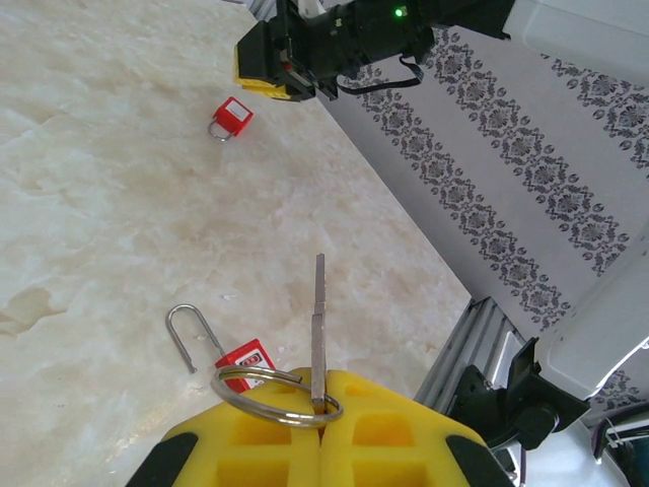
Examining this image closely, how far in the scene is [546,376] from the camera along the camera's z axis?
395 mm

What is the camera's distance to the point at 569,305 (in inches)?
26.95

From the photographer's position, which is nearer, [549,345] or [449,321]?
[549,345]

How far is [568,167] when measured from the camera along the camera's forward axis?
626 mm

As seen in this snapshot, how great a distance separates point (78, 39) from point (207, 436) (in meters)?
0.528

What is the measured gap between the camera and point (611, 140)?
58.7 centimetres

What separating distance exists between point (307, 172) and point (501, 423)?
0.404 metres

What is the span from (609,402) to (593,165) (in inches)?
15.55

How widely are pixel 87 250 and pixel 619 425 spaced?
80.1 cm

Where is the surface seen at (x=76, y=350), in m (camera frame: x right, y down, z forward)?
(-0.171, 0.073, 0.280)

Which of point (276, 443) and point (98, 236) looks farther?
point (98, 236)

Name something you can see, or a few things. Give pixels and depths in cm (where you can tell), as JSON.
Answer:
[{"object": "red padlock", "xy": [243, 358]}, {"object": "flat silver key", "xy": [318, 325], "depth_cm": 9.2}]

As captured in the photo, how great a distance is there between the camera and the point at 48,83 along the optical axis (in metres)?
0.387

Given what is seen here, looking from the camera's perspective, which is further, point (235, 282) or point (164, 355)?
point (235, 282)

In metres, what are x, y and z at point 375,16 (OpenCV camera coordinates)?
(0.050, -0.198, 0.340)

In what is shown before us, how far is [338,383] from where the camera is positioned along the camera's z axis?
8.4cm

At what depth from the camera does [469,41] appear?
64.6 centimetres

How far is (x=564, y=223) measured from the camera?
0.652 metres
